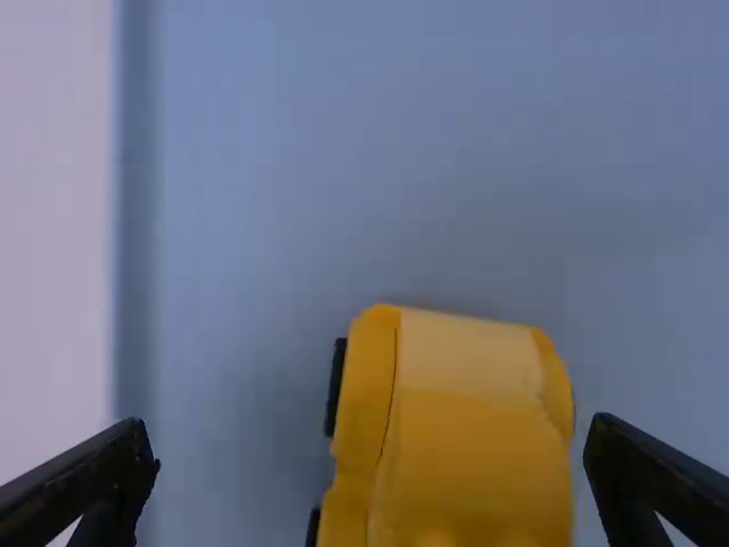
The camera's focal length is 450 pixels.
How far is the fingertip position from the taxi @ (x=473, y=445)?
Answer:
0.9 inches
